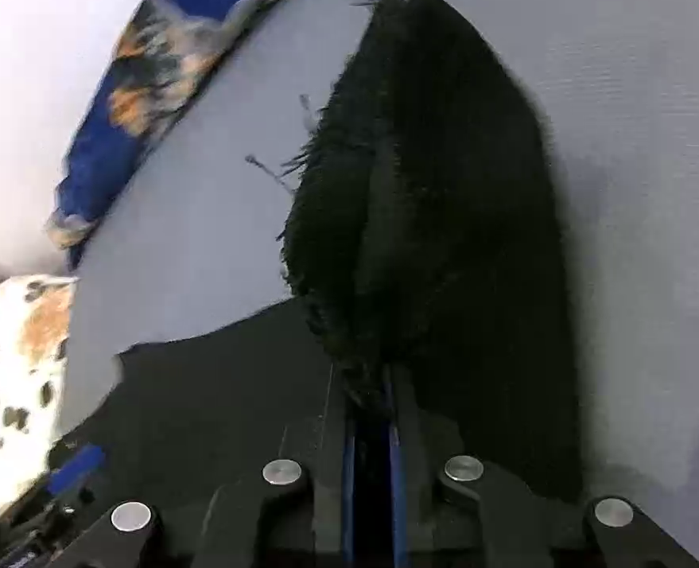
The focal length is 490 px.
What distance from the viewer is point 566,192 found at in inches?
7.10

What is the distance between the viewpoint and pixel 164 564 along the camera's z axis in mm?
65

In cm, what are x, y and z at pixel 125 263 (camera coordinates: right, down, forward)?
(-29.6, -2.3, 60.1)

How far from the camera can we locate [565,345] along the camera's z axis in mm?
164

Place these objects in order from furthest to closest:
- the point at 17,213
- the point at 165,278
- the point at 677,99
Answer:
the point at 17,213, the point at 165,278, the point at 677,99

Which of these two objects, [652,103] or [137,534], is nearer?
[137,534]

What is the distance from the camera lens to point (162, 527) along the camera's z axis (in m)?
0.071

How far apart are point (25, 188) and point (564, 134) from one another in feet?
3.249

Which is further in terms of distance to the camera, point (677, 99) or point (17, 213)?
point (17, 213)

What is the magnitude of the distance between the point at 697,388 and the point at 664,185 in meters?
0.074

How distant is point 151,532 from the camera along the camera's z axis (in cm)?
6.6

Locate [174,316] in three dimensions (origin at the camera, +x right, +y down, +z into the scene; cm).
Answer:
(-16.1, 3.1, 43.2)

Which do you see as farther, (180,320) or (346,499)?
(180,320)

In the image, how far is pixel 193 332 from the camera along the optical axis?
1.283ft

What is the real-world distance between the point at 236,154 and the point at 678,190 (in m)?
0.363

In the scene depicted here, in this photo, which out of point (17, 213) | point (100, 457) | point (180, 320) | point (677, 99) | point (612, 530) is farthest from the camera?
point (17, 213)

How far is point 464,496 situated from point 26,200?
107.2cm

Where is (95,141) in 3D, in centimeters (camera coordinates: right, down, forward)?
(-36.2, -19.6, 60.8)

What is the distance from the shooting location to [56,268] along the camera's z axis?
1.121 m

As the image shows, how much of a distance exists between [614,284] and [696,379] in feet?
0.153

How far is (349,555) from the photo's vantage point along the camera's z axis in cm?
6.6

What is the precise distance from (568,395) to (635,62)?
0.139 m

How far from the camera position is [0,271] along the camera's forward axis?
1116 millimetres
